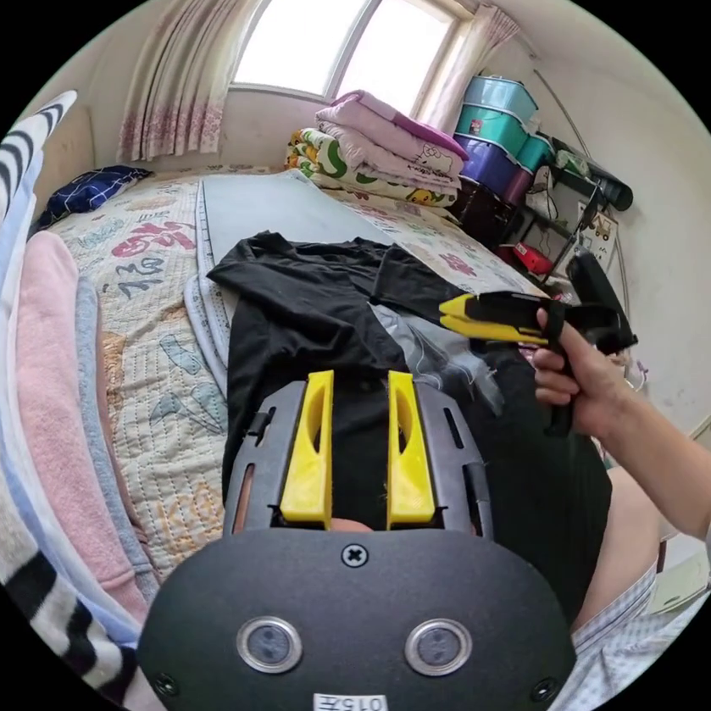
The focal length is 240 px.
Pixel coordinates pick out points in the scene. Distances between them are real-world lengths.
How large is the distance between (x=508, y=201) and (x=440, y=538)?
2603 mm

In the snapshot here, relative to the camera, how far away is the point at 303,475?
0.226ft

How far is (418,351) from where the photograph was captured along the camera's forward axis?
0.335 meters

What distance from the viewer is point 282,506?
0.195ft

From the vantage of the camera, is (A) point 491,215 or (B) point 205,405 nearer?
(B) point 205,405

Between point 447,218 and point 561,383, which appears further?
point 447,218

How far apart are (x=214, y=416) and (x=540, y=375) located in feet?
1.111

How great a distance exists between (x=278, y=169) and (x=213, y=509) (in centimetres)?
200.8

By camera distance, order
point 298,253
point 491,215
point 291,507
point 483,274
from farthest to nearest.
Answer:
point 491,215 > point 483,274 > point 298,253 > point 291,507

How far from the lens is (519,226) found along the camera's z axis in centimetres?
197.1

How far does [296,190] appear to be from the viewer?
0.883m

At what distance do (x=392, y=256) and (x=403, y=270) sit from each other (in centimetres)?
6.3

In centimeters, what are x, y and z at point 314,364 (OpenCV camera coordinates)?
(-4.4, 1.0, 25.5)

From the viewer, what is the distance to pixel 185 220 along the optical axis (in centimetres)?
48.4

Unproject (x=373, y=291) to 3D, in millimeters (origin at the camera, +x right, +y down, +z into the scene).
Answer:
(30, -110, 399)

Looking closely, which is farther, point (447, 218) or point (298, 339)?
point (447, 218)

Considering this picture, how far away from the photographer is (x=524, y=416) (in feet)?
0.974

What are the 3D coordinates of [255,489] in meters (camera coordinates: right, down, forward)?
(-0.031, 0.041, 0.063)

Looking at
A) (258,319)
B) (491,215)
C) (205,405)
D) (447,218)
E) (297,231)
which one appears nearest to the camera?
(205,405)

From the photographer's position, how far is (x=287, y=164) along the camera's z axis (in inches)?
48.52

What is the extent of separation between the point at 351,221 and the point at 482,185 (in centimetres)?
159.6

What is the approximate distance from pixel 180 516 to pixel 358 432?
0.188m

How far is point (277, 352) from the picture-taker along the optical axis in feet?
0.814
